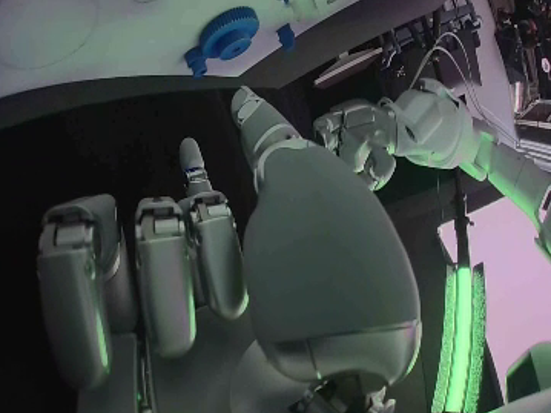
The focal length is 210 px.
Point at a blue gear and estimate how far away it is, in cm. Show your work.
Position in the image: (224, 39)
Edges: (206, 57), (253, 10)
Size in pixels = √((253 - 206)² + (57 - 10)²) = 66 px
Physical size ≈ 5.7 cm
Depth = focal length · physical size / size in pixels = 210 · 5.7 / 66 = 18.1 cm
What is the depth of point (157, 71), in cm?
19.1
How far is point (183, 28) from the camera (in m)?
0.15
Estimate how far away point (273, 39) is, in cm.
26.3
